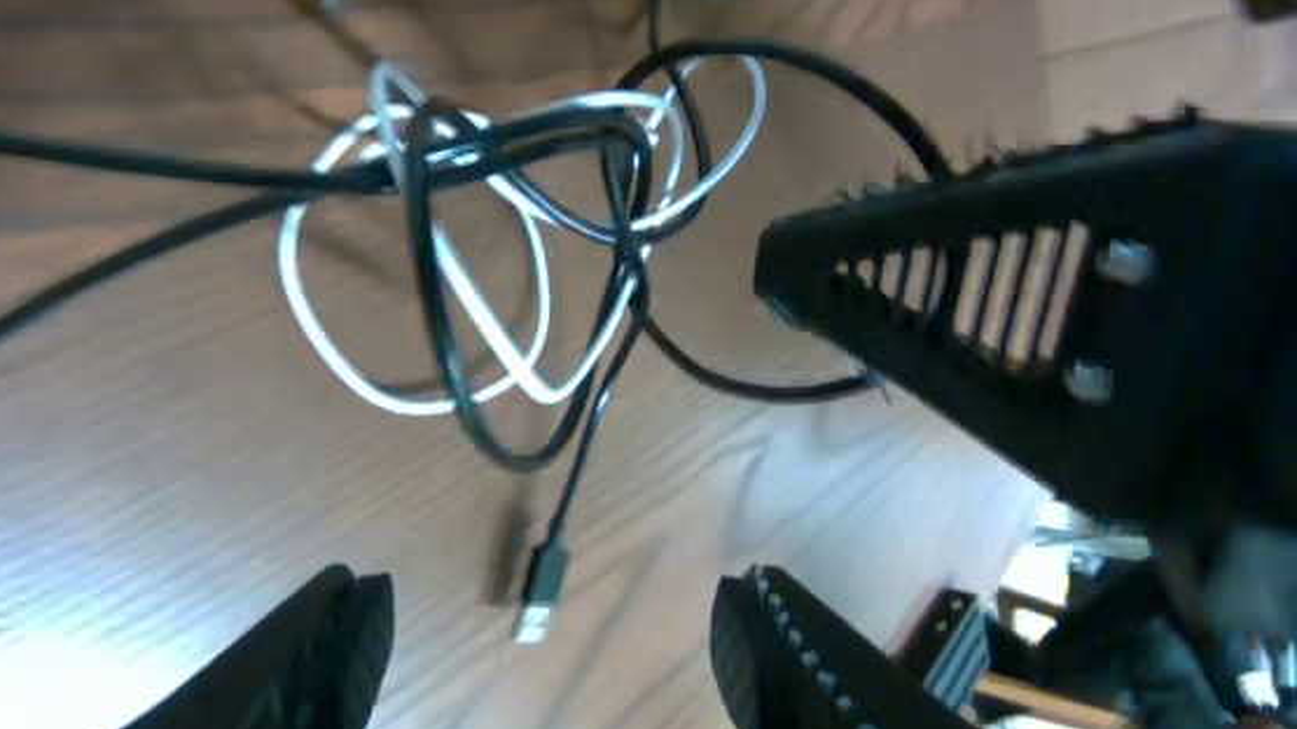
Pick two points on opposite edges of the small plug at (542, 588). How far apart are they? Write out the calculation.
Real span ≈ 4.0 cm
Opposite edges: (527, 642), (556, 541)
Apparent span = sqrt((556 - 527)^2 + (642 - 541)^2) = 105 px
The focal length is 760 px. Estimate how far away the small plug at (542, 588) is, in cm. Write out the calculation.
Depth = focal length * real span / apparent span = 760 * 4.0 / 105 = 29.0 cm
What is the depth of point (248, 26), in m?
0.215
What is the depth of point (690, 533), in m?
0.350
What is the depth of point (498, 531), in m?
0.277
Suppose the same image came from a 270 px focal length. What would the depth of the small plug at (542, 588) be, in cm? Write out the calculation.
Depth = focal length * real span / apparent span = 270 * 4.0 / 105 = 10.3 cm
